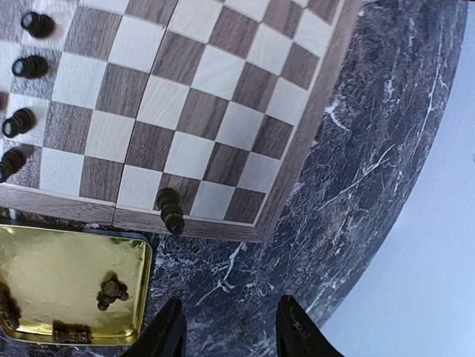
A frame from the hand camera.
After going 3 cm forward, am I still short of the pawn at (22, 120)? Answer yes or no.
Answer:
yes
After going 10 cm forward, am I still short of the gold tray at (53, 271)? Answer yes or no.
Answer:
no
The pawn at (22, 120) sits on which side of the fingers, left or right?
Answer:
left
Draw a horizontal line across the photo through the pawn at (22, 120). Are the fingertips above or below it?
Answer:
below
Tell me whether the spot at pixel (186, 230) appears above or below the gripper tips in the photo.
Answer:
above
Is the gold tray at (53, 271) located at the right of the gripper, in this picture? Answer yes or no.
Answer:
no
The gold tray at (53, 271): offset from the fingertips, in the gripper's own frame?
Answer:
left by 16.9 cm / down by 7.4 cm / forward by 7.2 cm
